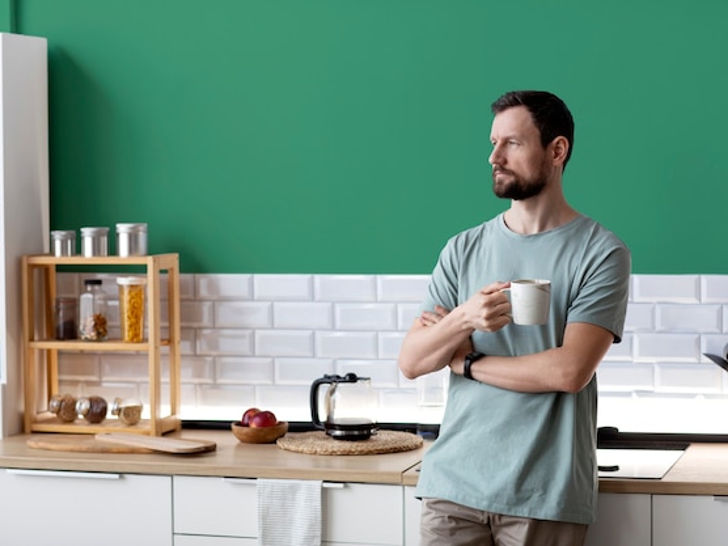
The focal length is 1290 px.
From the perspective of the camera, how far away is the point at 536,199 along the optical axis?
3.42 meters

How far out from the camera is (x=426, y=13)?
441 centimetres

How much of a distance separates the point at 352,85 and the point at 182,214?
77 cm

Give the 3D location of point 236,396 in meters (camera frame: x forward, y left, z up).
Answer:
(4.63, 0.46, -0.44)

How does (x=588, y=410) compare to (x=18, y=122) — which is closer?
(x=588, y=410)

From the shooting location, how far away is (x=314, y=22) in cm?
451

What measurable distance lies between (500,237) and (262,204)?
1.34m

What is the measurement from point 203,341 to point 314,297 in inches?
17.5

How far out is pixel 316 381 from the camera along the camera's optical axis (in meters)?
4.18

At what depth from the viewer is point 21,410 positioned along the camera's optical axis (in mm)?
4552

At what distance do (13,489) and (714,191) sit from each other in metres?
2.45

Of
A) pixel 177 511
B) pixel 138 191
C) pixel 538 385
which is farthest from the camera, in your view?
pixel 138 191

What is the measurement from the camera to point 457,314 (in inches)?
130

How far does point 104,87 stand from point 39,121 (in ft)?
0.86

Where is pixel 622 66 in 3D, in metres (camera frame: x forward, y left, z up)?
(4.27, -0.86, 0.68)

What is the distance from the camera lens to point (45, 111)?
15.4 ft

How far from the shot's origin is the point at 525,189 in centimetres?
338

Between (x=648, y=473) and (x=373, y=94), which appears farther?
(x=373, y=94)

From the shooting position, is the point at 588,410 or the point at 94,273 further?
the point at 94,273

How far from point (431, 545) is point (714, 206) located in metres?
1.60

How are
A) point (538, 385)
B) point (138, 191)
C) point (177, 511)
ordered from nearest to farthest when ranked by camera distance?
point (538, 385)
point (177, 511)
point (138, 191)

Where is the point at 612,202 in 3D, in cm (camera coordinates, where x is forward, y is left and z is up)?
(430, -83, 24)

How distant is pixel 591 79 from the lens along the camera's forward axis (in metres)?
4.29
